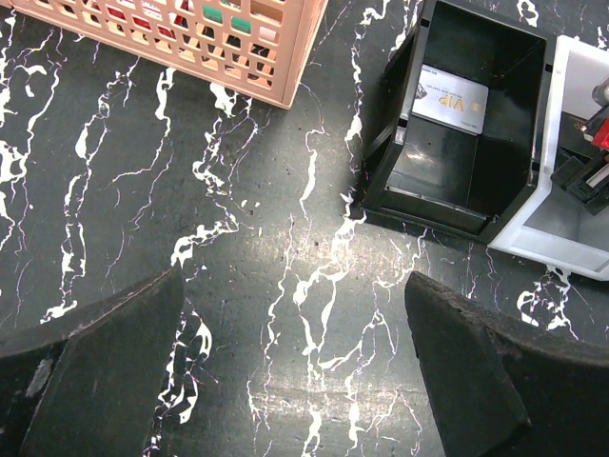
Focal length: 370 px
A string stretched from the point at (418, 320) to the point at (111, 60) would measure 34.2 cm.
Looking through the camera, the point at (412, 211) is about 31.5 cm away.
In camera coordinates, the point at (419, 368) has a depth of 32.7 cm.
